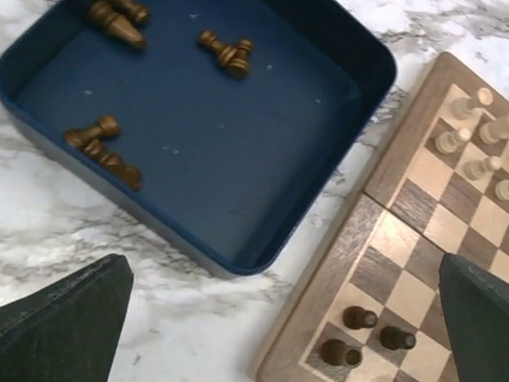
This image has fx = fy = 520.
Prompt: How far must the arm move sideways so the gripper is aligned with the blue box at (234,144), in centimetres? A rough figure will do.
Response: Left 4 cm

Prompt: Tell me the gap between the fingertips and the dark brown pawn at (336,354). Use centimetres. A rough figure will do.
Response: Approx. 19 cm

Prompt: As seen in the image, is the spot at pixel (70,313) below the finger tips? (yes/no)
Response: Yes

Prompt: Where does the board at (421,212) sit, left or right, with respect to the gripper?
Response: Right

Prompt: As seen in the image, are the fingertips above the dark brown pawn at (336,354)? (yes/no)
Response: Yes

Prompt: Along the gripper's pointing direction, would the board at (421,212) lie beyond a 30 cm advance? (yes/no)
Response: No

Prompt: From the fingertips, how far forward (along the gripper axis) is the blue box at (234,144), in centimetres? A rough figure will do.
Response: Approx. 18 cm

